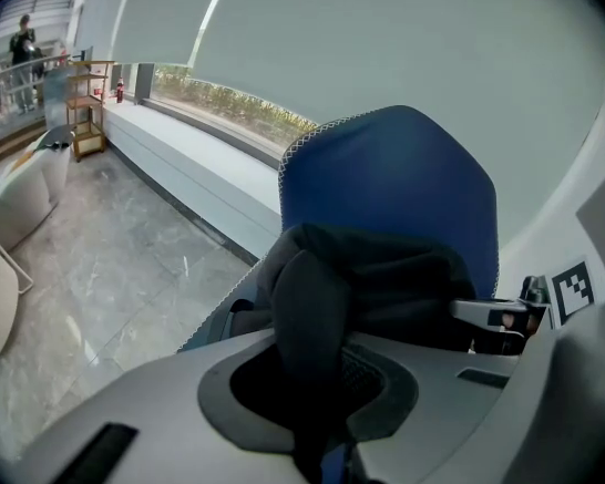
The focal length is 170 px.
**Question:** So which is further, the spot at [373, 140] or the spot at [201, 233]?
**Answer:** the spot at [201, 233]

**Question:** So which is further, the spot at [183, 145] or the spot at [154, 313]?
**Answer:** the spot at [183, 145]

**Question:** So which is further, the spot at [154, 199] or the spot at [164, 246]?
**Answer:** the spot at [154, 199]

